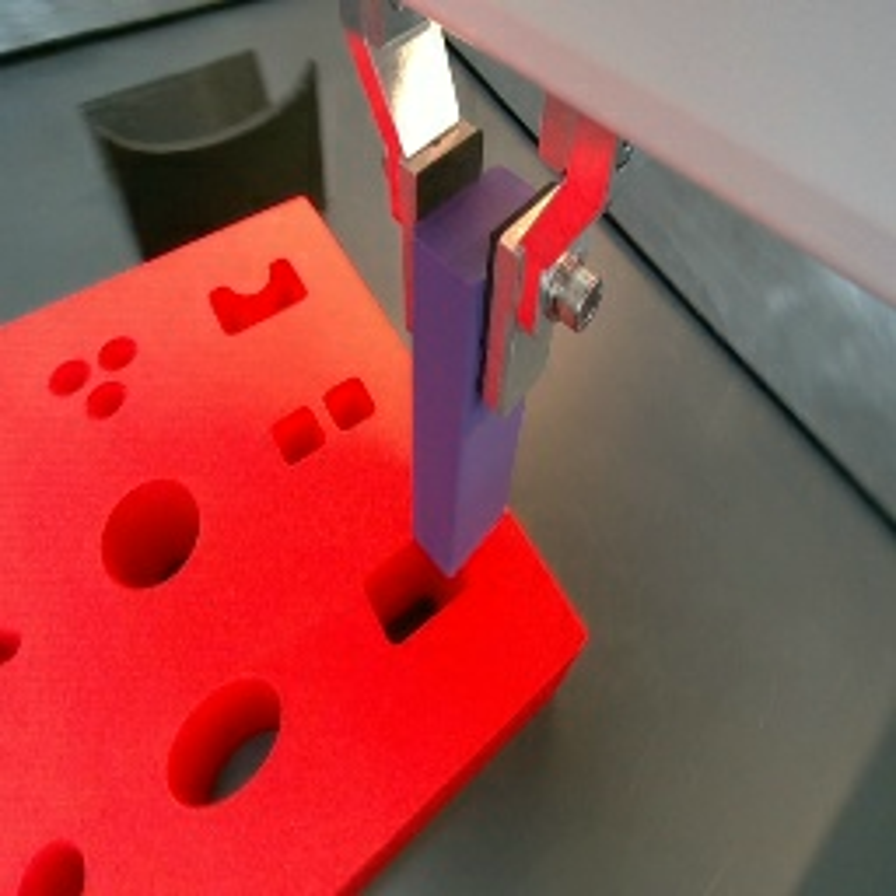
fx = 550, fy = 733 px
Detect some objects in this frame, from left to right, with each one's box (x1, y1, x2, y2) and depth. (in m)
1. red board with holes: [0, 203, 584, 896]; 0.187 m
2. dark gray curved block: [84, 52, 326, 259]; 0.300 m

